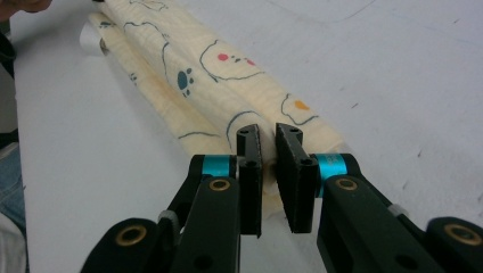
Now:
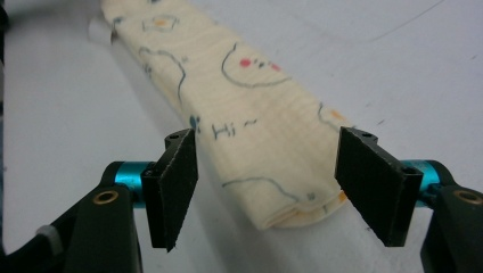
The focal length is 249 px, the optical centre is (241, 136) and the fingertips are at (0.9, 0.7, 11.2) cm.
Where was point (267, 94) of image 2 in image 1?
[238, 87]
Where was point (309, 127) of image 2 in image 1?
[270, 120]
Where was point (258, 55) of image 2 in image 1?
[234, 52]
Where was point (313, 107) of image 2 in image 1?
[278, 99]
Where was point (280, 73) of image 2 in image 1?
[254, 67]
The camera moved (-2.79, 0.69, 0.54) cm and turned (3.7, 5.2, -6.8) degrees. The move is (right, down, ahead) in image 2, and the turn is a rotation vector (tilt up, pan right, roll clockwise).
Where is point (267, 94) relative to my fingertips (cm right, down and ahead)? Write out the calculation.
Match in image 1: (238, 87)
Lens distortion: small
Corrected for the turn = (238, 87) rotated by (-3.7, -5.2, 6.8) degrees = (220, 102)
Parallax in x = 220 - 267 = -47 px
Pixels from centre = 220 - 241 = -21 px
Depth = (focal length · move right - pixels from centre · move ahead) / parallax = (249 · (-2.79) - (-21) · 0.54) / (-47) = (-694.71 - (-11.34)) / (-47) = -683.37 / (-47) = 14.5 cm
Right of the camera = (x - centre x) · depth / focal length = (267 - 241) · 14.5 / 249 = 1.5 cm
Down from the camera = (y - centre y) · depth / focal length = (94 - 136) · 14.5 / 249 = -2.4 cm
Offset = (right, down, depth) - fingertips = (1.5, -2.4, 14.5) - (0.9, 0.7, 11.2) = (0.6, -3.1, 3.3) cm
Between the fingers? no
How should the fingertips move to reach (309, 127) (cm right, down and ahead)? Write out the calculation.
Match in image 1: (270, 120)
Lens distortion: small
Corrected for the turn = (270, 120) rotated by (-3.7, -5.2, 6.8) degrees = (248, 138)
Parallax in x = 248 - 309 = -61 px
Pixels from centre = 248 - 241 = 7 px
Depth = (focal length · move right - pixels from centre · move ahead) / parallax = (249 · (-2.79) - 7 · 0.54) / (-61) = (-694.71 - 3.78) / (-61) = -698.49 / (-61) = 11.5 cm
Right of the camera = (x - centre x) · depth / focal length = (309 - 241) · 11.5 / 249 = 3.1 cm
Down from the camera = (y - centre y) · depth / focal length = (127 - 136) · 11.5 / 249 = -0.4 cm
Offset = (right, down, depth) - fingertips = (3.1, -0.4, 11.5) - (0.9, 0.7, 11.2) = (2.2, -1.1, 0.3) cm
Between the fingers? maybe
